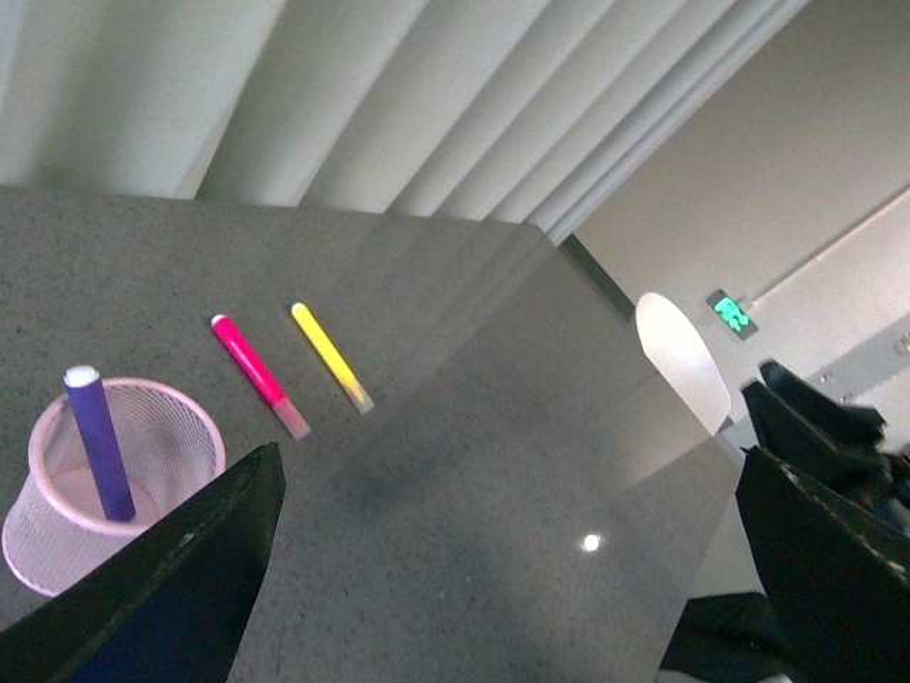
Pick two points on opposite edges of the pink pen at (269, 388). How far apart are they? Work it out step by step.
True size ≈ 12.8 cm
Opposite edges: (215, 316), (304, 435)
Apparent size = sqrt((304 - 215)^2 + (435 - 316)^2) = 149 px
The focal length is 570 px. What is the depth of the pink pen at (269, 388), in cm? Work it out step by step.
Distance from the camera = focal length * true size / apparent size = 570 * 12.8 / 149 = 49.0 cm
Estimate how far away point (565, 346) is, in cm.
93.1
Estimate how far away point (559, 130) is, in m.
0.895
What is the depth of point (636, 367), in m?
1.085
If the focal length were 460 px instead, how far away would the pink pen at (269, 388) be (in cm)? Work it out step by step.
Distance from the camera = focal length * true size / apparent size = 460 * 12.8 / 149 = 39.5 cm
